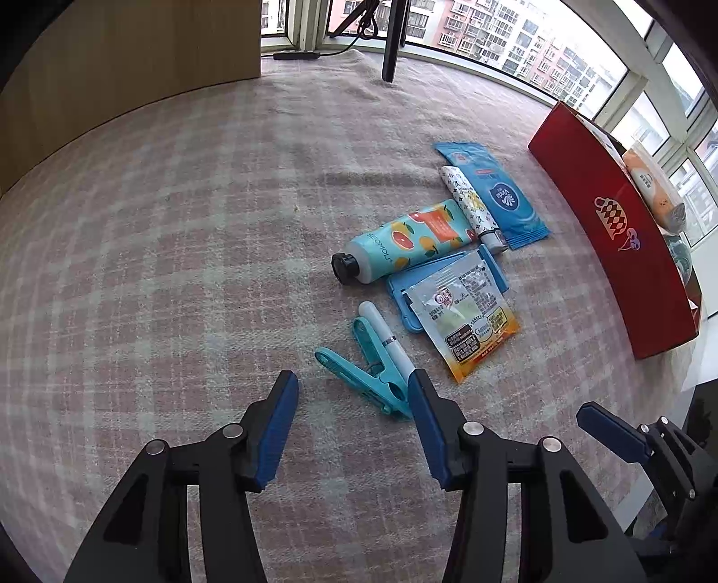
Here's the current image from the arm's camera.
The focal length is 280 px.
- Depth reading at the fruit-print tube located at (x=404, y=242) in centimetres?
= 15.3
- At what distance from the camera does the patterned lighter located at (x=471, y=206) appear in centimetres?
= 18.2
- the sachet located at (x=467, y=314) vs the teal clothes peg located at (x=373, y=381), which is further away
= sachet
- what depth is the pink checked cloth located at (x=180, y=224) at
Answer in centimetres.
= 15.3
